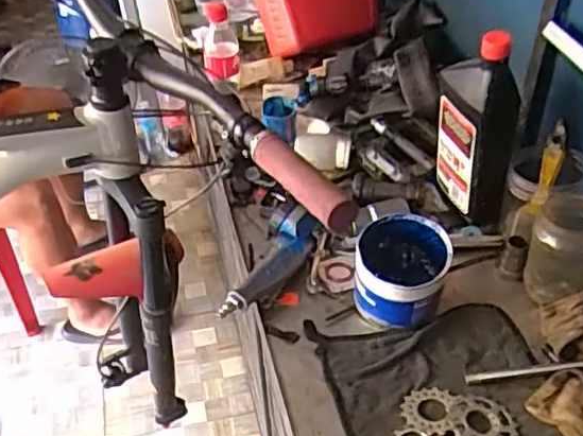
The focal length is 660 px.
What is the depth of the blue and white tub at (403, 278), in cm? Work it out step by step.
Endpoints: (404, 213), (404, 328)
Physical size ≈ 13.0 cm
Apparent size = 328 - 213 = 115 px
Distance = focal length × physical size / apparent size = 660 × 13.0 / 115 = 74.6 cm
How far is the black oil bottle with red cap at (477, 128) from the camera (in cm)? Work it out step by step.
Endpoints: (489, 30), (483, 227)
Physical size ≈ 23.8 cm
Apparent size = √((489 - 483)² + (227 - 30)²) = 197 px
Distance = focal length × physical size / apparent size = 660 × 23.8 / 197 = 79.7 cm
